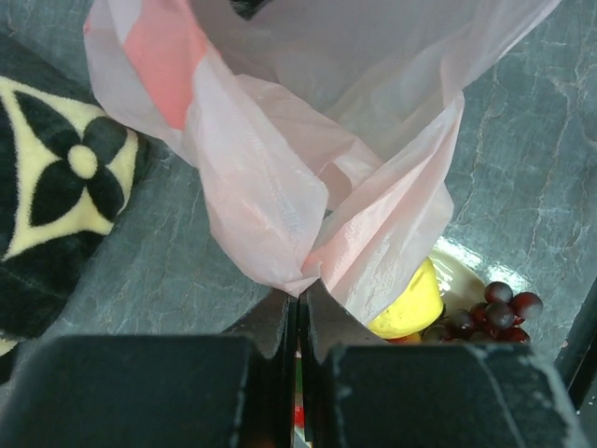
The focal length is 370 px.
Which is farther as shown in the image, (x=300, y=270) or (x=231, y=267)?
(x=231, y=267)

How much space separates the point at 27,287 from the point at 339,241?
0.824 feet

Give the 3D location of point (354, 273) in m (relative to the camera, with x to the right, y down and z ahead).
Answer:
(0.021, 0.019, 0.149)

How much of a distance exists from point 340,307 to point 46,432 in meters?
0.08

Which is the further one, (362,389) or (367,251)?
(367,251)

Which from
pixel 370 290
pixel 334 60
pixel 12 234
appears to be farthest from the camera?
pixel 334 60

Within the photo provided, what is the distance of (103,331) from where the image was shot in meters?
0.33

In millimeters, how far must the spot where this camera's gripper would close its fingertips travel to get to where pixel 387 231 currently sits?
43

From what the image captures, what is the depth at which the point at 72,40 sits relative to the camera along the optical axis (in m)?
0.34

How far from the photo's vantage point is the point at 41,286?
27.0 cm

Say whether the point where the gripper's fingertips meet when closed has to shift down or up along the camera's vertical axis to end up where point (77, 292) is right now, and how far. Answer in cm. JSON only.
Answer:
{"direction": "down", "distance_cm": 4.3}

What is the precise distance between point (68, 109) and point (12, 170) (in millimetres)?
60

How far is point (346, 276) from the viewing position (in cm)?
14.7

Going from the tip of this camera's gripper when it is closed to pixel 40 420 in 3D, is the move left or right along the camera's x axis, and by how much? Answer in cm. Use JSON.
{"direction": "left", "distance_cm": 2.0}

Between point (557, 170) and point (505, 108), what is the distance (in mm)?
75

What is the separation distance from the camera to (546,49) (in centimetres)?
34.1

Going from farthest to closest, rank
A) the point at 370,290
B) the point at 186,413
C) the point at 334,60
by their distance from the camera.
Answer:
the point at 334,60 > the point at 370,290 > the point at 186,413

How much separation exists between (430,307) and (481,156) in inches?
6.47

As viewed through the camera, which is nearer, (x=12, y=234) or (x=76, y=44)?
(x=12, y=234)

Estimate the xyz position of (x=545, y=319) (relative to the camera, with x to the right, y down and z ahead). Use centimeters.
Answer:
(22.1, 8.6, 33.1)

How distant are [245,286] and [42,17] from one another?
1.050 ft

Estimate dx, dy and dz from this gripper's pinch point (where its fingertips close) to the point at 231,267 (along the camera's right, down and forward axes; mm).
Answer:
(-64, 20, 185)

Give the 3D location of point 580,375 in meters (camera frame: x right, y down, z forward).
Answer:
(0.258, 0.140, 0.338)

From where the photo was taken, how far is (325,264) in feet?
0.46

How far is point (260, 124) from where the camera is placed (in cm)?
13.2

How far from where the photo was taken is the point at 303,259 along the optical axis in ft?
0.41

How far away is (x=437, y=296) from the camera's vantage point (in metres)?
0.26
